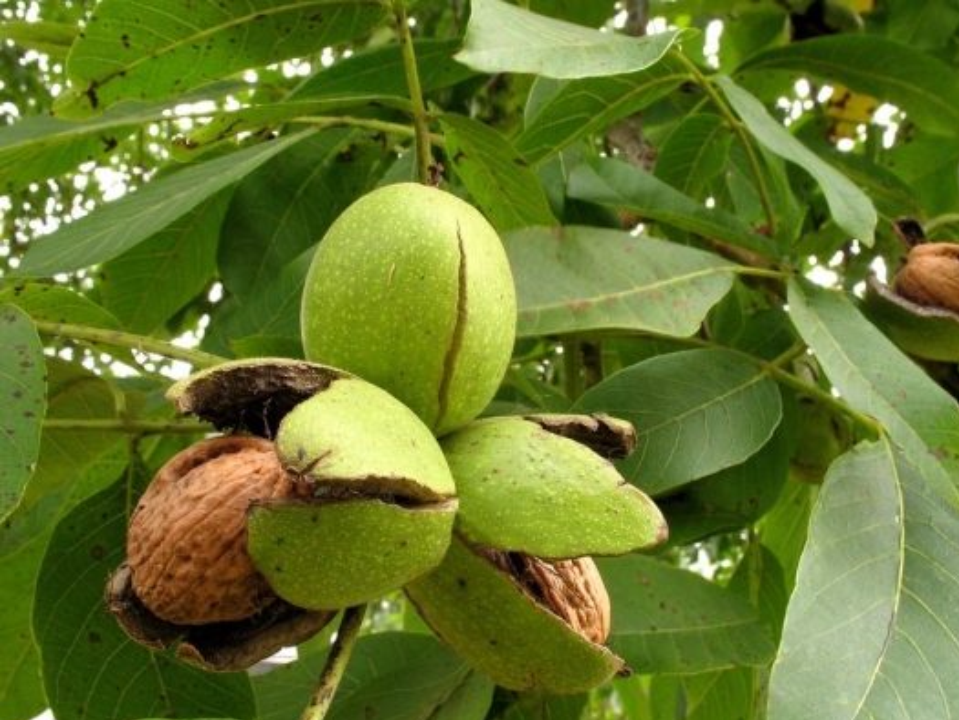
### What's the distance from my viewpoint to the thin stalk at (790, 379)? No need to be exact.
Close to 50 cm.

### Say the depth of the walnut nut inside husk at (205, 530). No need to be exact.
38 cm.

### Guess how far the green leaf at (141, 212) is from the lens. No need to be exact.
Looks like 49 cm.

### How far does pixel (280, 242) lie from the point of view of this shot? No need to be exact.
57 cm from the camera.

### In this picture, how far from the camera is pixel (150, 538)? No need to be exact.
Roughly 39 cm from the viewpoint.

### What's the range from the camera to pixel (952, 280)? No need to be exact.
53 cm, roughly.

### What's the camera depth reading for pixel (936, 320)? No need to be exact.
52 cm or so.

